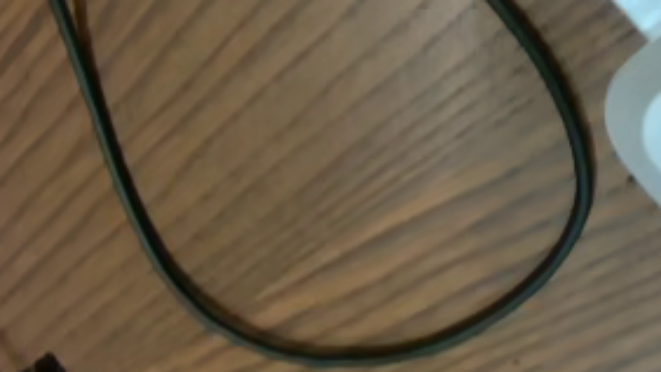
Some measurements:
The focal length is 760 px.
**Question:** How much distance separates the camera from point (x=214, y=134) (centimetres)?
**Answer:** 24.9cm

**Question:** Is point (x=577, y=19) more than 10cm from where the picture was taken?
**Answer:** Yes

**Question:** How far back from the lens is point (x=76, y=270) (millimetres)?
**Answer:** 297mm

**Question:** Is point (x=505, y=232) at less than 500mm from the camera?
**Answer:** Yes

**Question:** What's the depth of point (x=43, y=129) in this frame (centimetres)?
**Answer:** 27.8cm

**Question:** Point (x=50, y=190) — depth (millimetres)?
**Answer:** 287mm

